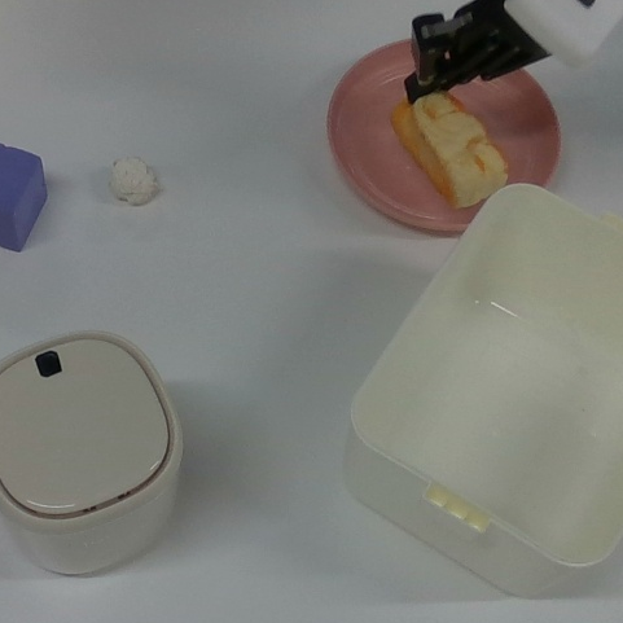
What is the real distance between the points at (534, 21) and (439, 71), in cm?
16.1
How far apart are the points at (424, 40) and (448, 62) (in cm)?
5.1
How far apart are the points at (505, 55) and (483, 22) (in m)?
0.048
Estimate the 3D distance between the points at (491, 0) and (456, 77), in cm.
11.1
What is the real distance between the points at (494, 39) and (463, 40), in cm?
2.2
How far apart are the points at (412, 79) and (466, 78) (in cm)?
4.2
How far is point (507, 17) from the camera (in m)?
0.793
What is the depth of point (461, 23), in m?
0.824
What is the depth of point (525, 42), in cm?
80.3
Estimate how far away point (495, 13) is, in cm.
79.9
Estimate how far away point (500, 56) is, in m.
0.859
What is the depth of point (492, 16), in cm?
80.2
